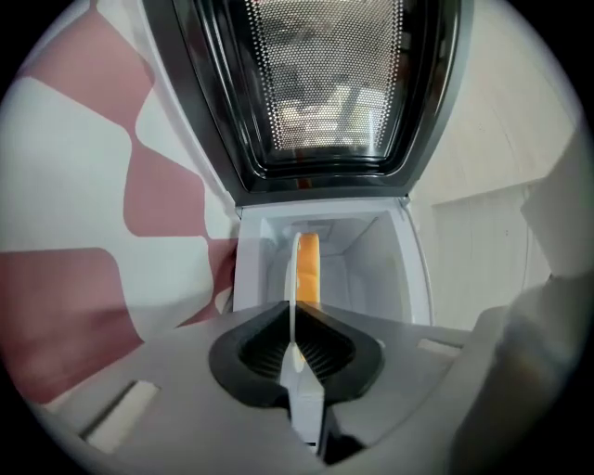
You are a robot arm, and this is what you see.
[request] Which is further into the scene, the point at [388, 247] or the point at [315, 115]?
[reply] the point at [388, 247]
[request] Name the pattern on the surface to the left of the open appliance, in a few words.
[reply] Dark pink and white shapes
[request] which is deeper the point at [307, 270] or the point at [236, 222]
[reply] the point at [236, 222]
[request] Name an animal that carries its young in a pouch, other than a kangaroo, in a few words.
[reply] A koala
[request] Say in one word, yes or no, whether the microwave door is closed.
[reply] No
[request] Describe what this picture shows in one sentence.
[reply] A wrist or gripper camera looks down past dark gripper fingers at an orange and white object in front of an open appliance with a perforated metal panel in its dark-framed door, beside a pink and white patterned surface.
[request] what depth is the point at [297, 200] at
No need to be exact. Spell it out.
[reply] one hundred seventy-two millimetres
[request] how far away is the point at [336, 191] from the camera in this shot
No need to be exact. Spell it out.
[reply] one hundred sixty-one millimetres
